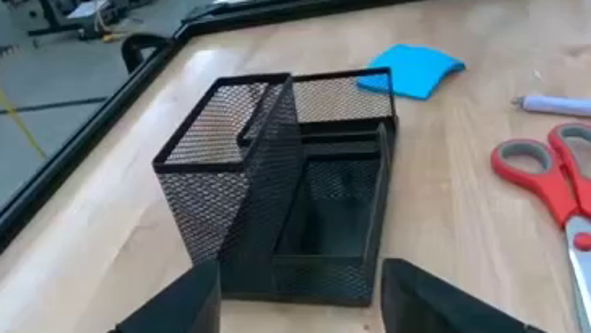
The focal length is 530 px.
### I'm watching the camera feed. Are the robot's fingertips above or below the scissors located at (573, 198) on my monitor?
The robot's fingertips appear below the scissors located at (573, 198) in the shot.

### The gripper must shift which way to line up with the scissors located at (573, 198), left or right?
Should be right.

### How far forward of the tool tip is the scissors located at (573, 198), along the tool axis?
About 193 mm, forward only.

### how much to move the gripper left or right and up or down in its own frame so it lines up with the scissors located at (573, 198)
You'd move 183 mm to the right and 58 mm down.

